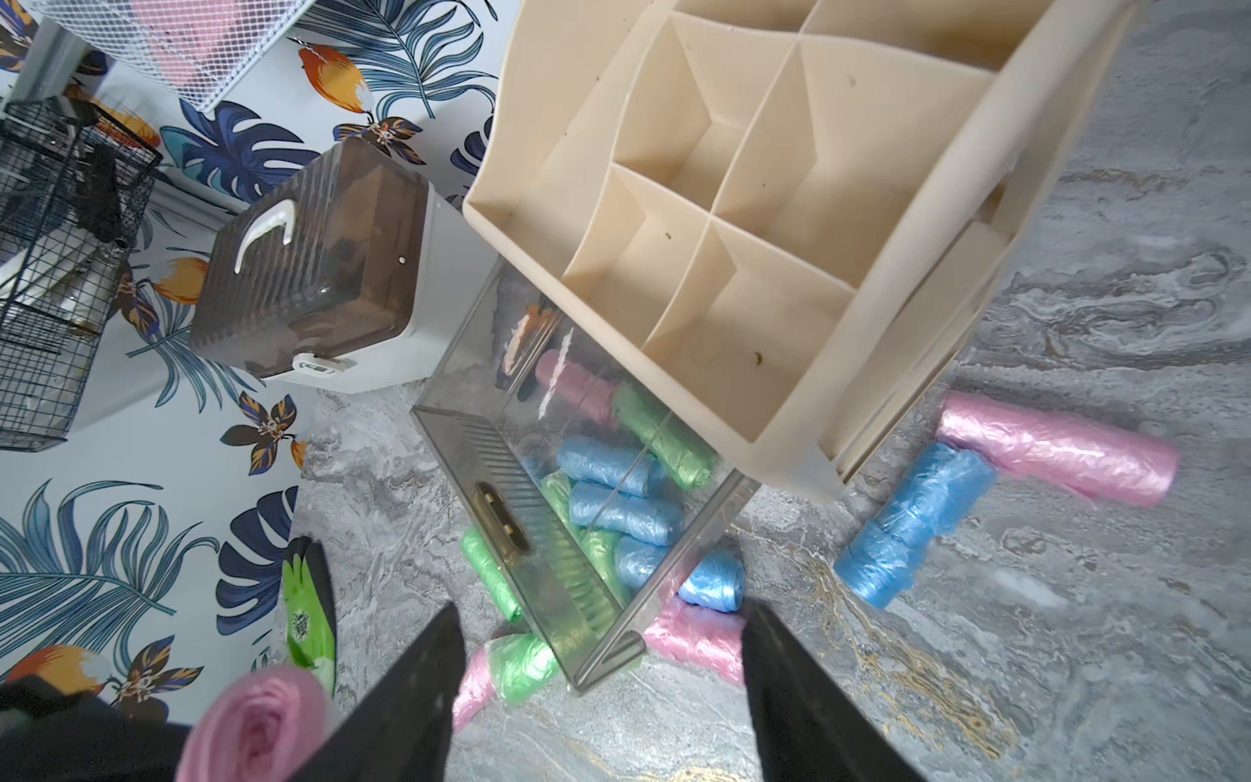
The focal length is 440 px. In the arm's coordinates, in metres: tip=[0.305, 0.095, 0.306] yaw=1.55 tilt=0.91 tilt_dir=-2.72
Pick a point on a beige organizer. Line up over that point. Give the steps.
Beige organizer: at (743, 204)
Spot straight below the gripper: (793, 572)
Error right in the picture ≈ 0.031 m, after correcting for the viewing angle (in raw pixels, the point is left of the landing spot)
Error up in the picture ≈ 0.122 m
Picture right, in the arm's axes = (cos(yaw), sin(yaw)) = (cos(1.55), sin(1.55)) = (0.021, 1.000)
Picture up, in the arm's axes = (-sin(yaw), cos(yaw)) = (-1.000, 0.021)
Move = error right × picture right + error up × picture up = 0.031 × (0.021, 1.000) + 0.122 × (-1.000, 0.021) = (-0.121, 0.034) m
Goal = tip + move = (0.305, 0.095) + (-0.121, 0.034) = (0.184, 0.129) m
Length of the move = √((-0.121)² + 0.034²) = 0.126 m
Already lined up (within 0.02 m)? 0.126 ≥ 0.02, so no
